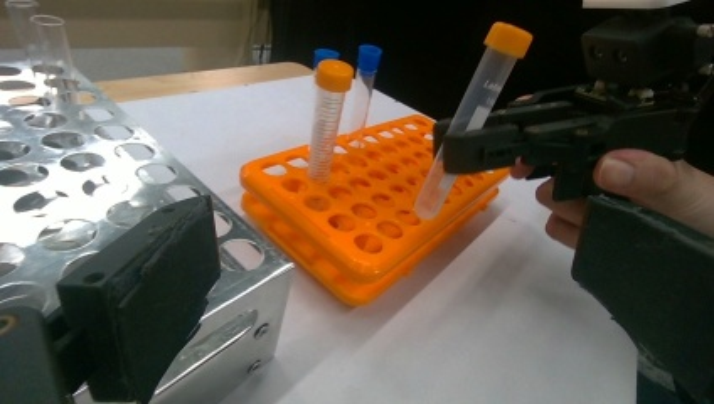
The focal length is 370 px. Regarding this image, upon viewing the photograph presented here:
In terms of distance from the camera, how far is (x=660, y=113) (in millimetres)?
185

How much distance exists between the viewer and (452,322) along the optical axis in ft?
0.823

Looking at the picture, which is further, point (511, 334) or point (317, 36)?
point (317, 36)

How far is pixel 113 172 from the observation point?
177 mm

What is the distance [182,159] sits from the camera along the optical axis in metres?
0.323

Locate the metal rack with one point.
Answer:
(103, 169)

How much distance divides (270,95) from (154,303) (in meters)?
0.451

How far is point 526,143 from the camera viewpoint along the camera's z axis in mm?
194

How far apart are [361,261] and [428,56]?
111.5 centimetres

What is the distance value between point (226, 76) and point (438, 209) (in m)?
0.452

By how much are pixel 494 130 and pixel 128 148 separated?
0.196 m

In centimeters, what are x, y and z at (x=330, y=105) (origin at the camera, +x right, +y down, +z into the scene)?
(-1.5, -5.8, 21.8)

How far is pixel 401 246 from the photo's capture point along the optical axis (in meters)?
0.226

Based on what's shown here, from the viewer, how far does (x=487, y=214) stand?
0.376m

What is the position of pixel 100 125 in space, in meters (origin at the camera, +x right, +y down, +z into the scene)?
(-0.145, -0.043, 0.205)

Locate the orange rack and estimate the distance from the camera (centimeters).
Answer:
[371,244], 22.8 centimeters

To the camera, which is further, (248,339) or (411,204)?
(411,204)

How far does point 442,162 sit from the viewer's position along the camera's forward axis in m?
0.207

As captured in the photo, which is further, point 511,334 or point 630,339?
point 630,339

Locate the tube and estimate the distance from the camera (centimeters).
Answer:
(472, 110), 19.1 centimeters
